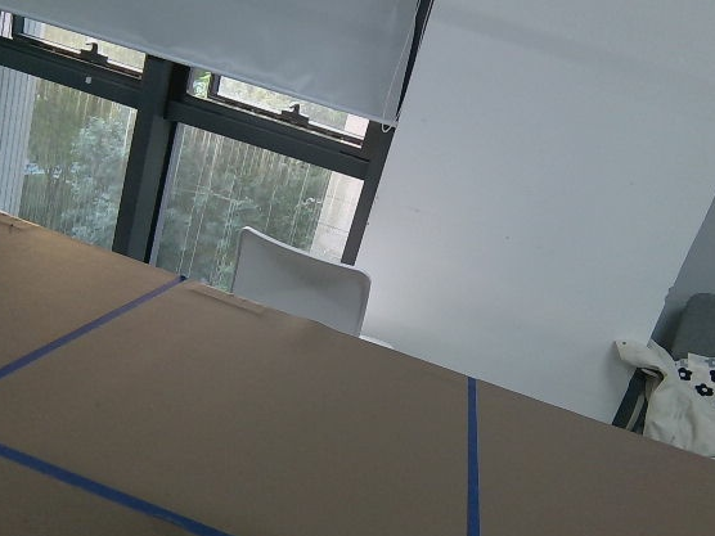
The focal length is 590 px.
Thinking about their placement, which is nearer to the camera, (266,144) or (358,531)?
(358,531)

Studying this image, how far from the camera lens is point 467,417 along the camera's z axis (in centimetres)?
64.2

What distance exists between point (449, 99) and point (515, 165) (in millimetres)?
269

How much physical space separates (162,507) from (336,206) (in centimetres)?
183.4

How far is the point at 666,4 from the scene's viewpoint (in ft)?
5.160

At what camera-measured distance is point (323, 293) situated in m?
1.355

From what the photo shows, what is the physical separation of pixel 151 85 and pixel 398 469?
1969 mm

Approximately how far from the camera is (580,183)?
1705 millimetres

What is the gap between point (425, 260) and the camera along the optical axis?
1822mm

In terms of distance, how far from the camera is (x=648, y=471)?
64.4 cm

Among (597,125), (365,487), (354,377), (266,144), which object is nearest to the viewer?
(365,487)

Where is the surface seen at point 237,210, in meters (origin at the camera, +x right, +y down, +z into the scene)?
(-0.464, -0.224, 2.289)

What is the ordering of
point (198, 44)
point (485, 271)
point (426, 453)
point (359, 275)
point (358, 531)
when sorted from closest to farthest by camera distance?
point (358, 531) → point (426, 453) → point (359, 275) → point (485, 271) → point (198, 44)

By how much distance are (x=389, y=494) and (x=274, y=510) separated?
0.333ft

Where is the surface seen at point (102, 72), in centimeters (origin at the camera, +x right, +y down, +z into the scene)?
(-97.2, -74.5, 225.5)

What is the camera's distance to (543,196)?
1.727 m

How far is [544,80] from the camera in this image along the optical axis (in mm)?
1657

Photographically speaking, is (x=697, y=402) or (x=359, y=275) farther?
(x=697, y=402)

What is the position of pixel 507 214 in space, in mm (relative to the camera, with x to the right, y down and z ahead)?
(443, -160, 1754)

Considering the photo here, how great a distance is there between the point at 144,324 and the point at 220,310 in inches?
4.24

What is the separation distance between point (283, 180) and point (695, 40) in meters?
1.380

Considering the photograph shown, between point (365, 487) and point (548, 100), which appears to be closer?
point (365, 487)

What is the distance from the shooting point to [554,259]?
5.784 feet
